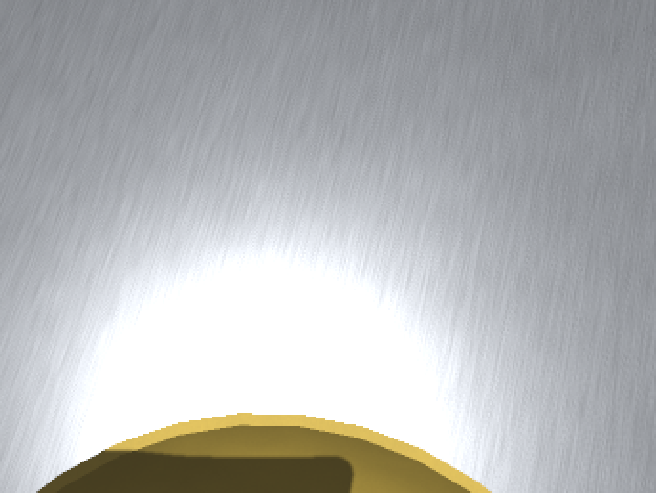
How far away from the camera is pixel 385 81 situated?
0.25m

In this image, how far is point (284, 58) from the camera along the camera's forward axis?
0.25 metres

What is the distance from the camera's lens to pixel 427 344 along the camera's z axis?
0.22 metres

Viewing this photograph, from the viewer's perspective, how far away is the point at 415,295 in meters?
0.22

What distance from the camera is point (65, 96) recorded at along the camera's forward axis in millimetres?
231

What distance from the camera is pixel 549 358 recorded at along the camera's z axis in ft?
0.72
